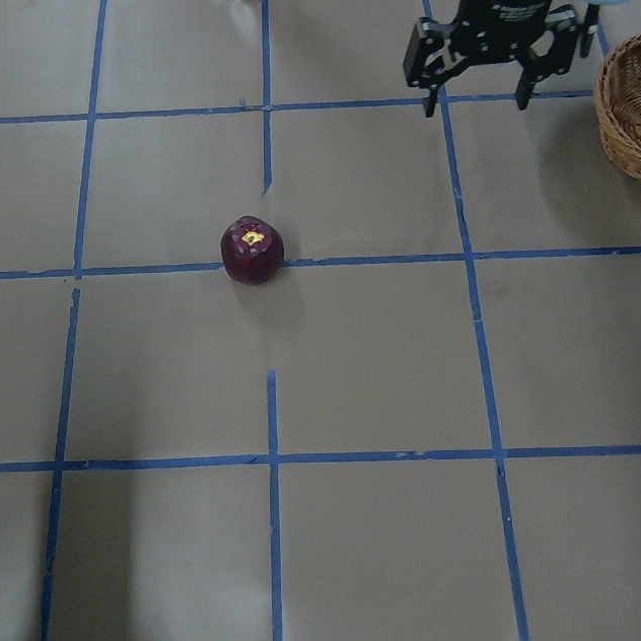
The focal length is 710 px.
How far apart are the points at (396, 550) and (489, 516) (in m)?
0.105
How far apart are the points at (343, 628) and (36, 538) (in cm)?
33.7
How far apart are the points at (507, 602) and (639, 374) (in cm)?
29.6
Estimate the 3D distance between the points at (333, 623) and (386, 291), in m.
0.371
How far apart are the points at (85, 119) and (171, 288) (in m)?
0.294
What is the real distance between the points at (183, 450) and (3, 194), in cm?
42.8
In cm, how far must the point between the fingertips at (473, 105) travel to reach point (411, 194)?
21.9
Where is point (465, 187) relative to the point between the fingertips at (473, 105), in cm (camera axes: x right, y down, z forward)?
5.4, 5.5, 20.8
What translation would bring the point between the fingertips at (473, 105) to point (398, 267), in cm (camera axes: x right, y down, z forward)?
-4.0, 15.8, 16.9
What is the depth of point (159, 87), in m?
1.001
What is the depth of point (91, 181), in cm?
94.7
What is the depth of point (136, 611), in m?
0.729
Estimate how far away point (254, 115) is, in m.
0.981
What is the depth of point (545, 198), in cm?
90.3
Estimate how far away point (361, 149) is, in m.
0.948
